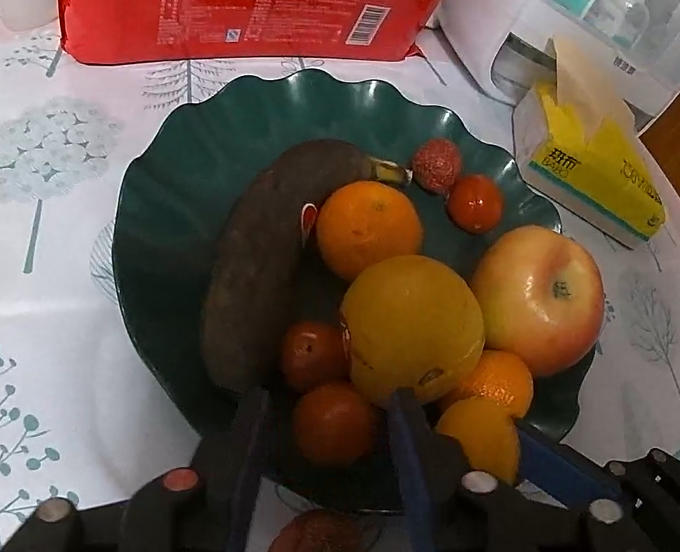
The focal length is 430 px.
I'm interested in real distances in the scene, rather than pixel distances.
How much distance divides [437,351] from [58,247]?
16.6 centimetres

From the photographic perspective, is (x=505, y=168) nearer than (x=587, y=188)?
Yes

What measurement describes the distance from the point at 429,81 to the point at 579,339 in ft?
0.87

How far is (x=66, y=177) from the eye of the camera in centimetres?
18.3

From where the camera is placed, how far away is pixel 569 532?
0.200 ft

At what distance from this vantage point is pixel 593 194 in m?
0.29

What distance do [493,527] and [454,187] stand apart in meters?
0.20

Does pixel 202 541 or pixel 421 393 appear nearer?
pixel 202 541

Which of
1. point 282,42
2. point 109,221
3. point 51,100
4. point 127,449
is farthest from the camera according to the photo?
point 282,42

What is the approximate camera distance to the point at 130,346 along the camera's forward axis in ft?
0.51

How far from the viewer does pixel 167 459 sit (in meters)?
0.14

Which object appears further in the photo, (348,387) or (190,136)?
(190,136)

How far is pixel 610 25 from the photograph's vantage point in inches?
11.23

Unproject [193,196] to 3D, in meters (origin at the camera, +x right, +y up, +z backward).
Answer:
(-0.066, 0.036, -0.185)

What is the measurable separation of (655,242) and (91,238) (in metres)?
0.47

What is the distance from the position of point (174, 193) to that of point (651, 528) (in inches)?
9.24

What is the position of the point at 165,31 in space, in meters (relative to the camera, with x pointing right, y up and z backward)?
(-0.110, 0.160, -0.228)

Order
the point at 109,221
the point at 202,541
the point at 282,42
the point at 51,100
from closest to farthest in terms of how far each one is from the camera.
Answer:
1. the point at 202,541
2. the point at 109,221
3. the point at 51,100
4. the point at 282,42

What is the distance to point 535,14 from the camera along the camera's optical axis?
0.27 metres

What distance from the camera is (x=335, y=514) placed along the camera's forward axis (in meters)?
0.13

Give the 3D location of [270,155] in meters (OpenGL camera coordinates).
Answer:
(-0.036, 0.065, -0.220)

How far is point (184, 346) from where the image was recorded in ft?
0.46

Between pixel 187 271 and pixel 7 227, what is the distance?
101mm
